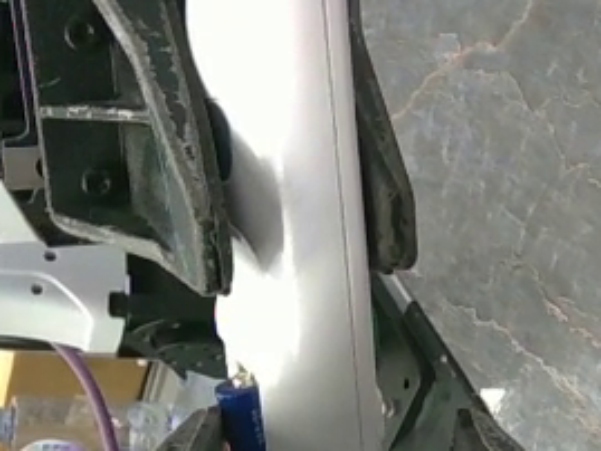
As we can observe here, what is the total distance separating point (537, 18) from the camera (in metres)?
0.412

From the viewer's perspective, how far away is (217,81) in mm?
135

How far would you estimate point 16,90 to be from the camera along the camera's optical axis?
289 mm

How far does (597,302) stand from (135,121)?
0.774ft

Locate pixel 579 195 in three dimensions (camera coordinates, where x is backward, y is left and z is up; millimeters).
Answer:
(-365, -118, 12)

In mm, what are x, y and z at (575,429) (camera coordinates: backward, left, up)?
(-346, -113, -84)

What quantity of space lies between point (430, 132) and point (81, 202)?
32.4 cm

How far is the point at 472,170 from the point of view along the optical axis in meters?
0.443

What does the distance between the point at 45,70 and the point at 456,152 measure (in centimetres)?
30.7

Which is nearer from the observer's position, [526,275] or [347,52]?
[347,52]

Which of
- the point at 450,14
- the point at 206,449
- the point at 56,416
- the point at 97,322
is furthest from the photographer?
the point at 56,416

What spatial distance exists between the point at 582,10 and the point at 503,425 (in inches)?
7.36

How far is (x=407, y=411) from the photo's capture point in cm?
45.4

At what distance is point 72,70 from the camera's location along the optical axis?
0.184 m

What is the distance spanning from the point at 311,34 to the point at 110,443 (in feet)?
1.284

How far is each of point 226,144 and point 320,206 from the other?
1.8 cm

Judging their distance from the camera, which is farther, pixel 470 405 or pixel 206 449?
pixel 470 405

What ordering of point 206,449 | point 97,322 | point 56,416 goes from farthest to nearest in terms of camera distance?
1. point 56,416
2. point 97,322
3. point 206,449

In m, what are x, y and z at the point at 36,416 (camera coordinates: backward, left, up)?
(-0.797, 0.240, -0.175)

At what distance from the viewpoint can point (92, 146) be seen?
0.187 m

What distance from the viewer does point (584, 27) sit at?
378 millimetres

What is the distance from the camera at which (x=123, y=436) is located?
2.922 ft

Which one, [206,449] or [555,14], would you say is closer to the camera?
[206,449]
